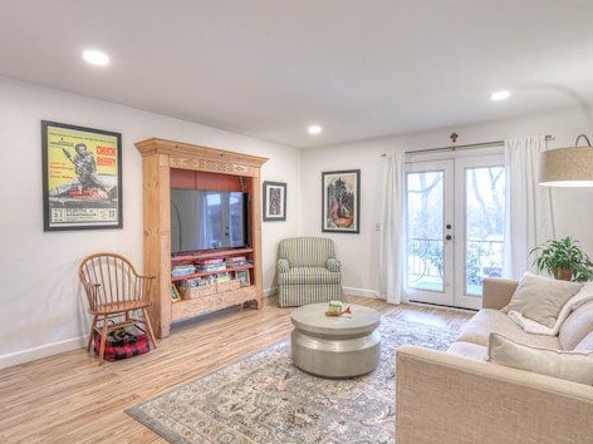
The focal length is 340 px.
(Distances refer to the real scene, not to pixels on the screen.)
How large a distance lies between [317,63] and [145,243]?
8.77ft

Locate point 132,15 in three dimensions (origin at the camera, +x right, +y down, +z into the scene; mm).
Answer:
(-974, -1233, 2061)

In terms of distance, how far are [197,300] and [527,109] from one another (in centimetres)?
436

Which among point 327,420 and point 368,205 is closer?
point 327,420

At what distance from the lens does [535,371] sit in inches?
50.0

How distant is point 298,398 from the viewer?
243 cm

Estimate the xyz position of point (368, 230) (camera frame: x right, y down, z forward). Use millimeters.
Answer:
(1150, 126, 5386)

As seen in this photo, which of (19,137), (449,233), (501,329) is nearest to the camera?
(501,329)

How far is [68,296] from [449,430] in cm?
344

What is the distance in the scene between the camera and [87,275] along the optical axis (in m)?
3.46

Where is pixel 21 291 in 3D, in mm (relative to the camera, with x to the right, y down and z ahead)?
(-2400, 609, 3076)

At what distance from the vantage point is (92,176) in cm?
347

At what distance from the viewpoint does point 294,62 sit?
2660mm

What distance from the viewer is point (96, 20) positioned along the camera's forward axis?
2109 millimetres

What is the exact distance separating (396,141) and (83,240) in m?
4.17

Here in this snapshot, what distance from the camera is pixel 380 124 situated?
4.46 meters

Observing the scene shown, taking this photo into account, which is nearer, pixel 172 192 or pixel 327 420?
pixel 327 420

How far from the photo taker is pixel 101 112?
3551 millimetres

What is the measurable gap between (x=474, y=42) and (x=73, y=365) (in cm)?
407

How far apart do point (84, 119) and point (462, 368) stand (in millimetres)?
3798

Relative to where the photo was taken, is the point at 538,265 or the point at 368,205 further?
the point at 368,205

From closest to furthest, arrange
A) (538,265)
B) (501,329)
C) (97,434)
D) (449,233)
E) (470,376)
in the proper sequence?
(470,376)
(97,434)
(501,329)
(538,265)
(449,233)

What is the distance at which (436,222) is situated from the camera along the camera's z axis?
187 inches
